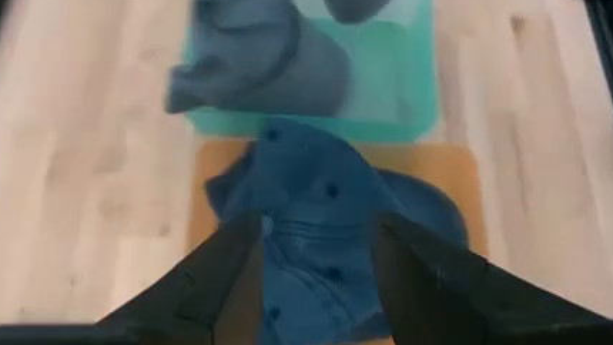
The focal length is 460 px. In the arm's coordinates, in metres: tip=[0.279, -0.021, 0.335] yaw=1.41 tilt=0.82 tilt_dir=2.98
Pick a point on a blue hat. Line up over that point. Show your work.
Blue hat: at (328, 228)
Spot straight below the gripper: (284, 320)
Offset right in the image ≈ 0.033 m
Offset up in the image ≈ 0.064 m
Image right, in the arm's axes = (cos(yaw), sin(yaw)) = (cos(1.41), sin(1.41)) = (0.160, 0.987)
Image up, in the arm's axes = (-sin(yaw), cos(yaw)) = (-0.987, 0.160)
Move = offset right × image right + offset up × image up = 0.033 × (0.160, 0.987) + 0.064 × (-0.987, 0.160) = (-0.058, 0.043) m
New position = tip + move = (0.279, -0.021) + (-0.058, 0.043) = (0.221, 0.022) m
Length of the move = √((-0.058)² + 0.043²) = 0.072 m
Already lined up (within 0.02 m)? 0.072 ≥ 0.02, so no
